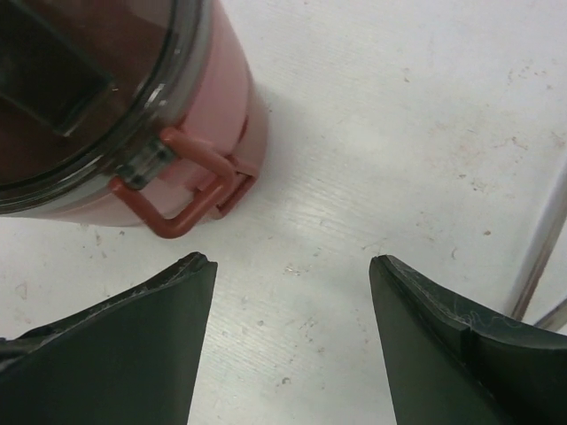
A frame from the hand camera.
how far do I still have to push forward to be even with the lid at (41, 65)
Report lengths in millimeters.
Answer: 22 millimetres
can u tell if the lid is left or right of gripper
Answer: Left
